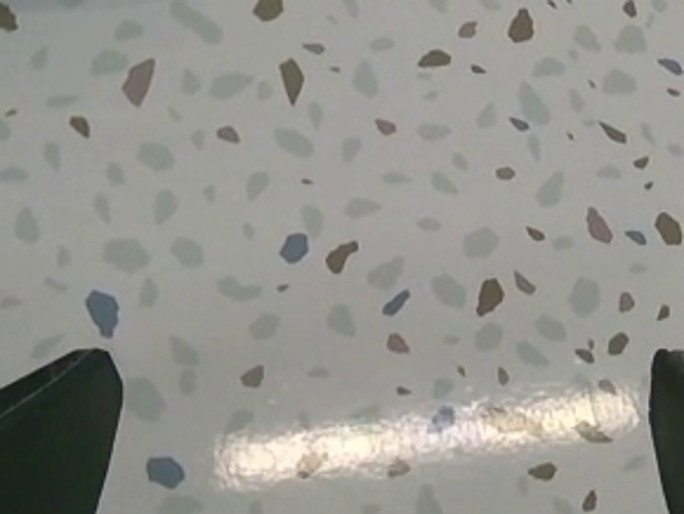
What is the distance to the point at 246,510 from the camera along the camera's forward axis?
0.387 m

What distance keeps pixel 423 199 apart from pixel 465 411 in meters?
0.106

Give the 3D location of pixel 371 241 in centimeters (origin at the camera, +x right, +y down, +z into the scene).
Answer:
(1.5, -0.8, 44.0)

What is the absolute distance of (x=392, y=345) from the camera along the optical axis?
42.4cm

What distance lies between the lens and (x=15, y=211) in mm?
418

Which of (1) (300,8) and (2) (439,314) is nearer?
(2) (439,314)

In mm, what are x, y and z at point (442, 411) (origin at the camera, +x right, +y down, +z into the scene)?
(46, 69, 416)

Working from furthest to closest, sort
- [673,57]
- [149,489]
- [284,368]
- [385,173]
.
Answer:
[673,57], [385,173], [284,368], [149,489]

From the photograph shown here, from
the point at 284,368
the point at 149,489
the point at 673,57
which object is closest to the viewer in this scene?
the point at 149,489

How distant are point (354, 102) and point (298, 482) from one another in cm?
18.9

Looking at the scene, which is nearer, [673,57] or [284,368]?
[284,368]

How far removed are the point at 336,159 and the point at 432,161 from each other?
4.9 cm

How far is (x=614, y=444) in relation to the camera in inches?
16.65

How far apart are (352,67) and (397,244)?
0.100 m

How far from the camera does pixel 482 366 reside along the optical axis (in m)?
0.427

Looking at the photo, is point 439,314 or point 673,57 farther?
point 673,57

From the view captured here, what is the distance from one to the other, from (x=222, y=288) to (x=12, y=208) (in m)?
0.098

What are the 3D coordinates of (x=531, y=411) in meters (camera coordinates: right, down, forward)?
(0.088, 0.071, 0.422)

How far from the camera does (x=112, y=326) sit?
0.406 metres

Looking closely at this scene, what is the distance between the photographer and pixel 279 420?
0.402 m

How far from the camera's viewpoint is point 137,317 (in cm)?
40.9

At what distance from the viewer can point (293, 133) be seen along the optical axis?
0.455m

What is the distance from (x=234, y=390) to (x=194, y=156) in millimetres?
113
